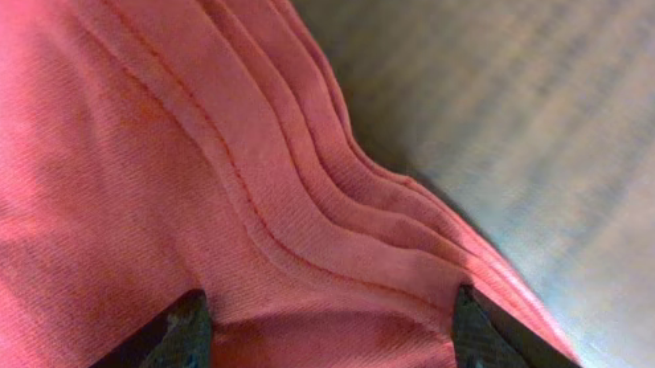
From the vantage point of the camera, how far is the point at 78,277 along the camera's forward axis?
0.095 meters

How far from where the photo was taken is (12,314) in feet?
0.310

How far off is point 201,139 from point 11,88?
0.135 feet

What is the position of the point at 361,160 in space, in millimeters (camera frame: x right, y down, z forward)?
(8, -5, 94)

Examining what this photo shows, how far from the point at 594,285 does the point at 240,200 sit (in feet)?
0.285

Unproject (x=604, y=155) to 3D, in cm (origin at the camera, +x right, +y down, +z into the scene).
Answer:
(6.4, -0.7, 9.9)

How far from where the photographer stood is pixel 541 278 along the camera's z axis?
10.3 cm

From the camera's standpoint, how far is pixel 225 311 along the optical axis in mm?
97

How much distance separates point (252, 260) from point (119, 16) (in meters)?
0.057

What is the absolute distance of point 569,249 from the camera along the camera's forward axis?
0.102 m

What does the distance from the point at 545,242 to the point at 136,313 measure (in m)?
0.096

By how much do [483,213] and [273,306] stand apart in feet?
0.172

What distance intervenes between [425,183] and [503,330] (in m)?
0.035

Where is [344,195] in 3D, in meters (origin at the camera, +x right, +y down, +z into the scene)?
(0.004, 0.002, 0.095)

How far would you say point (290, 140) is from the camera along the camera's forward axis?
0.091m

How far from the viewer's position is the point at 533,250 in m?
0.102

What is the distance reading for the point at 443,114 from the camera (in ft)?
0.312

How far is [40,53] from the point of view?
87 mm
